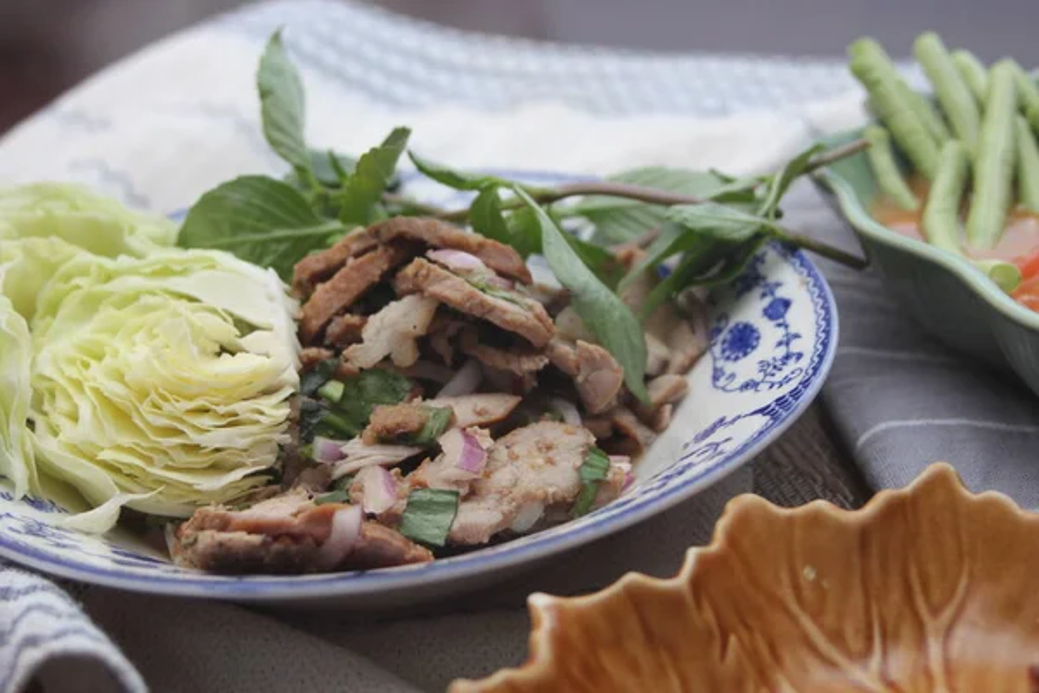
- will need to grip the red onion slice at (342, 536), how wide is it
Report lengths in centimeters.
- I'd say 0.7 cm.
- What is the length of the grilled pork slice at (290, 539) at its widest or tallest, whichever is longer (centimeters)?
- That's around 6.0 cm.
- Nearer to camera: the basil leaf at (594, 304), or the green bean at (994, 160)?
- Should be the basil leaf.
